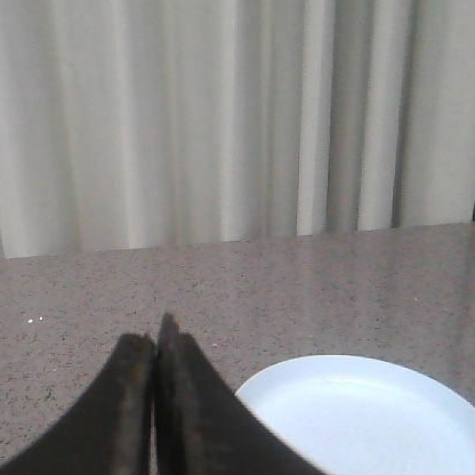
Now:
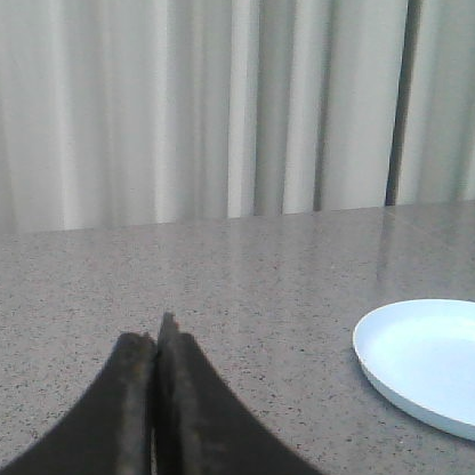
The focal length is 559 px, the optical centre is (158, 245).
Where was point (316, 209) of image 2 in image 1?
[395, 226]
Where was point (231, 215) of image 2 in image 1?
[301, 232]
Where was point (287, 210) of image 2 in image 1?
[362, 227]
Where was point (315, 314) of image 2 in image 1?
[398, 356]
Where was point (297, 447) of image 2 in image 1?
out of view
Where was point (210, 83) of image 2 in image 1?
[280, 95]
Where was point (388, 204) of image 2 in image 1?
out of view
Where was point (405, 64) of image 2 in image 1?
out of view
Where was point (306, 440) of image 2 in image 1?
out of view
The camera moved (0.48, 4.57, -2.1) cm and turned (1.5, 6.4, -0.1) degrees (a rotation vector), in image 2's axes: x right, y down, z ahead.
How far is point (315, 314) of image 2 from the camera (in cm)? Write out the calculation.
In image 1: (398, 356)
Lens distortion: small
With the camera's turn undone = (398, 356) rotated by (-1.5, -6.4, 0.1) degrees = (328, 367)
Shift in y = 367 − 314 = 53 px
Pixels from centre = 367 − 245 = 122 px
Depth = (focal length × move down − pixels from centre × move ahead) ÷ shift = (559 × 4.57 − 122 × (-2.1)) ÷ 53 = (2554.63 − (-256.2)) ÷ 53 = 2810.83 ÷ 53 = 53.0 cm
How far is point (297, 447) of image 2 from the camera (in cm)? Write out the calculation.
In image 1: out of view, so can't triangulate
Depth by eye ≈ 37.2 cm
